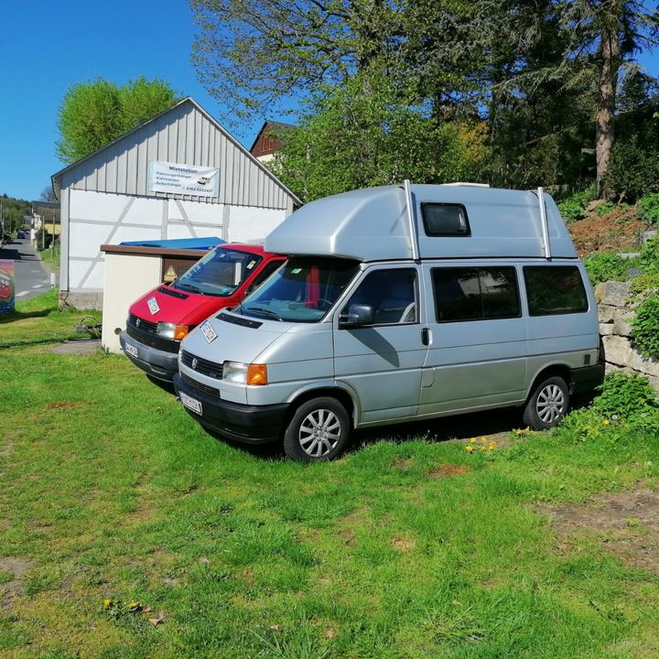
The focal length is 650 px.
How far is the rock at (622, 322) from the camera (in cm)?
760.5
